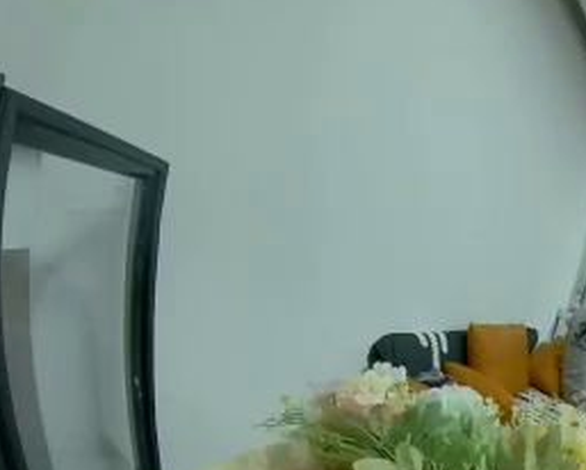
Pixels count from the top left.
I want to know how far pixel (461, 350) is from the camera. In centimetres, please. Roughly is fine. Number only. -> 126
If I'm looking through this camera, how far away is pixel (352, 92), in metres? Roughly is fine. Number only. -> 0.98
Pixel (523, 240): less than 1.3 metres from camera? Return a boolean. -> false
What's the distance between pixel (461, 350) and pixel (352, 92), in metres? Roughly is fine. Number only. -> 1.06
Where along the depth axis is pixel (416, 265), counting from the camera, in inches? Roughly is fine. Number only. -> 47
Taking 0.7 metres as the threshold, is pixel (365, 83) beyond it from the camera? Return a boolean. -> true
